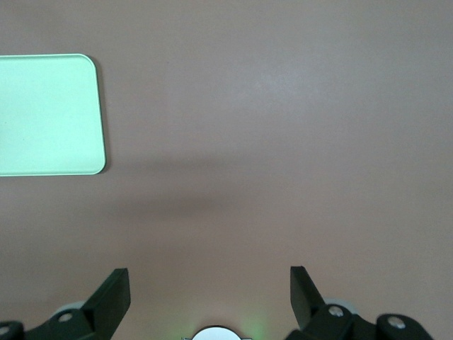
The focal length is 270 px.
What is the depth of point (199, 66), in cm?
59.1
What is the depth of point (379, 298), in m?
0.694
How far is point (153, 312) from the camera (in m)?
0.722
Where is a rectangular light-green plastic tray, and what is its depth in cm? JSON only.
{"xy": [51, 123], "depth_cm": 62.3}
